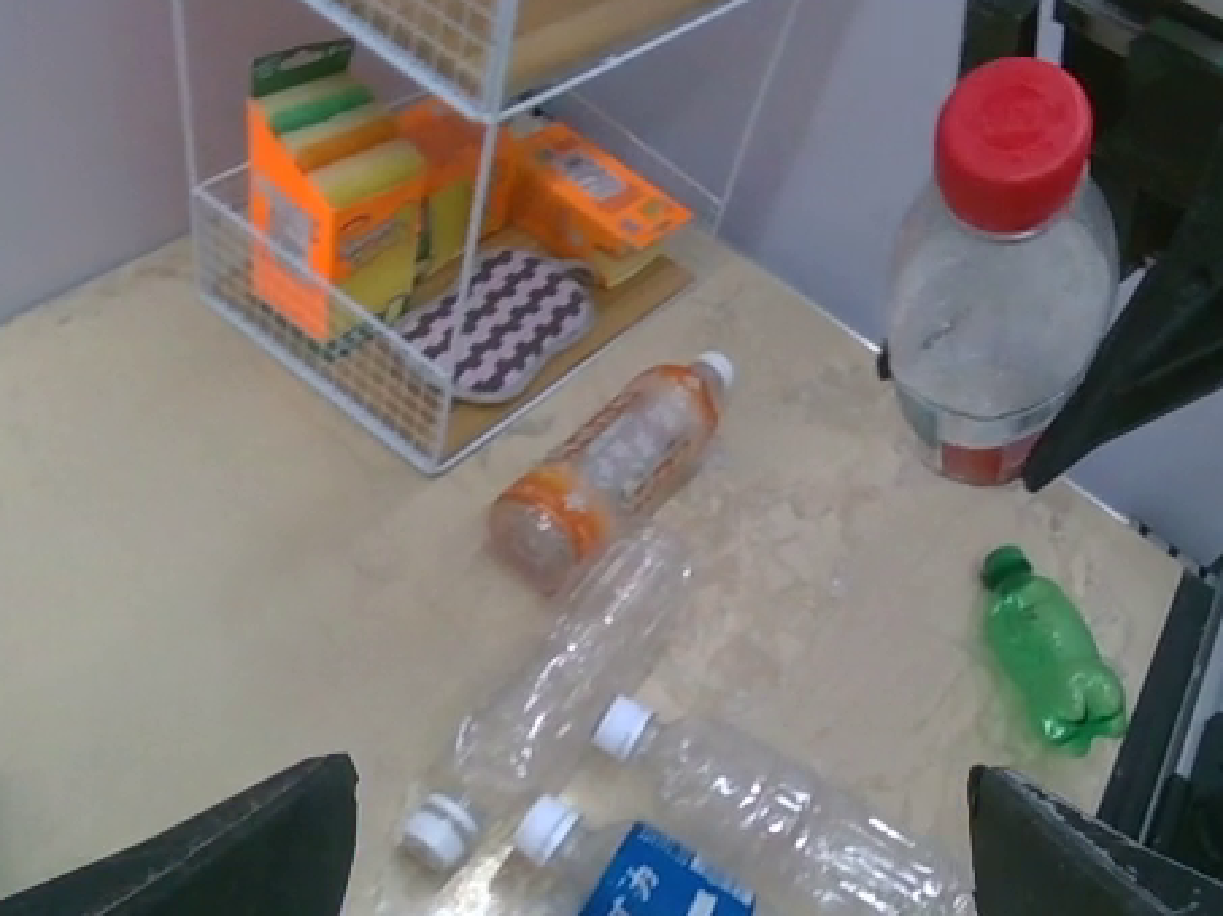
Slicing the image top to bottom at a point between the orange bottle at (638, 447) and the green bottle at (1040, 644), would the green bottle at (1040, 644) be in the right or left half? right
If the orange bottle at (638, 447) is towed to the right on screen, is it being pulled toward the green bottle at (1040, 644)? yes
